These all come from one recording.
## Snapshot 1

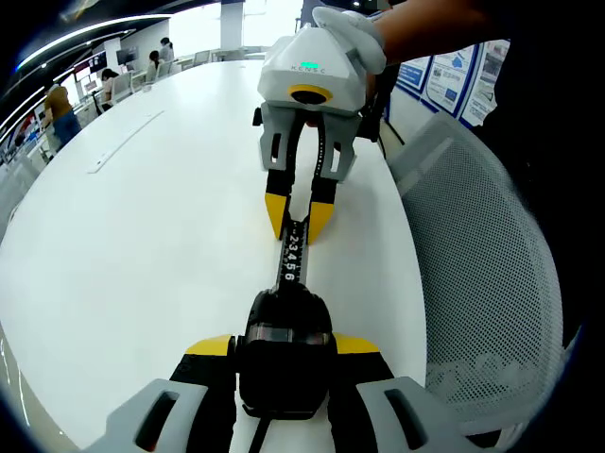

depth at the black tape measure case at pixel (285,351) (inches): 3.1
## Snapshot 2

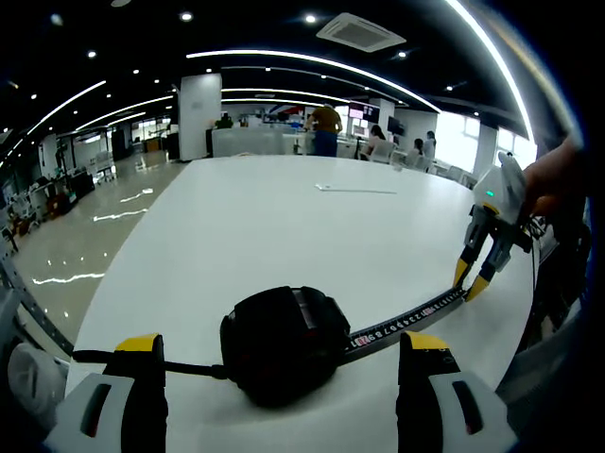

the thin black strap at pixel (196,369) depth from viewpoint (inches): 5.2
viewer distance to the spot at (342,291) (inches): 9.0
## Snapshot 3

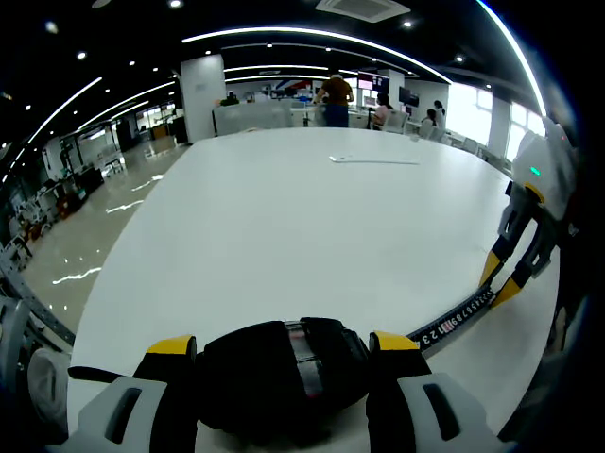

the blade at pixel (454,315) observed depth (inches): 5.4
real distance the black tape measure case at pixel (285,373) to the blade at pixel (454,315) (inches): 7.2
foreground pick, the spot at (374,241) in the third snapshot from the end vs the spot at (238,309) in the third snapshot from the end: spot at (238,309) in the third snapshot from the end
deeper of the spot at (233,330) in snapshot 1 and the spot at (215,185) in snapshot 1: spot at (215,185) in snapshot 1
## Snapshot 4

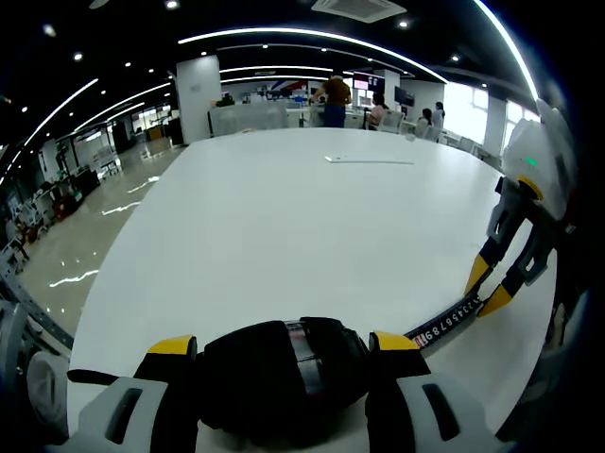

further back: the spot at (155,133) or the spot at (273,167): spot at (155,133)
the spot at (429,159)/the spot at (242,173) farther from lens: spot at (429,159)
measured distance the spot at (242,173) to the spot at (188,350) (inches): 15.6
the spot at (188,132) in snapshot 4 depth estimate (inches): 168.1
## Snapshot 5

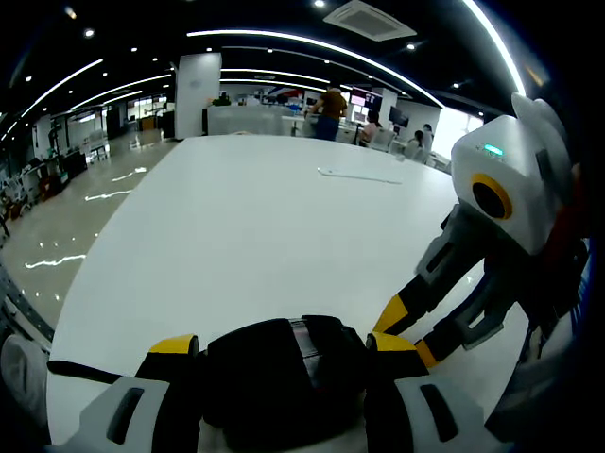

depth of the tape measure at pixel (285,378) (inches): 2.3
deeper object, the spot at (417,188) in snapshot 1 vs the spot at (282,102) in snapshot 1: spot at (417,188) in snapshot 1
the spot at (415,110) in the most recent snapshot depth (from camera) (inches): 174.7
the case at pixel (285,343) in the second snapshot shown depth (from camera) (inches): 3.5
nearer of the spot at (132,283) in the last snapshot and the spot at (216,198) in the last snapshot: spot at (132,283) in the last snapshot
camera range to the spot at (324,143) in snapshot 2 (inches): 104.8
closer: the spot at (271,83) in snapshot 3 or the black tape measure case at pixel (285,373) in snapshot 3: black tape measure case at pixel (285,373) in snapshot 3
